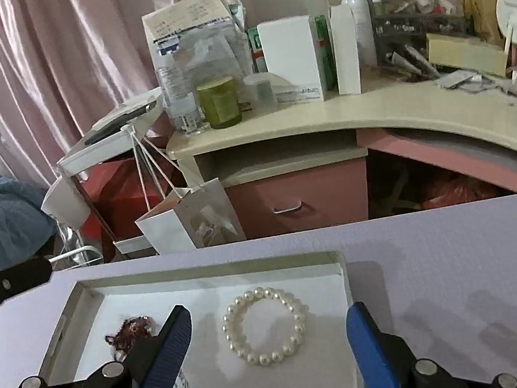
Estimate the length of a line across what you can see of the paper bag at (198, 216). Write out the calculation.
Real size ≈ 19.9 cm
Opposite edges: (141, 231), (232, 208)
Apparent size = sqrt((232 - 141)^2 + (231 - 208)^2) = 94 px
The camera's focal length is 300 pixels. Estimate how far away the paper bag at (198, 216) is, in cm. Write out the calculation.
Distance from the camera = focal length * real size / apparent size = 300 * 19.9 / 94 = 63.5 cm
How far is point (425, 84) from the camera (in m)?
0.56
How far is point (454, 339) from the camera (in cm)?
18.3
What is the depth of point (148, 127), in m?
0.54
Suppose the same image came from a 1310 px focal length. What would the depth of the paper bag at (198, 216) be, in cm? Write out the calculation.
Distance from the camera = focal length * real size / apparent size = 1310 * 19.9 / 94 = 277.3 cm
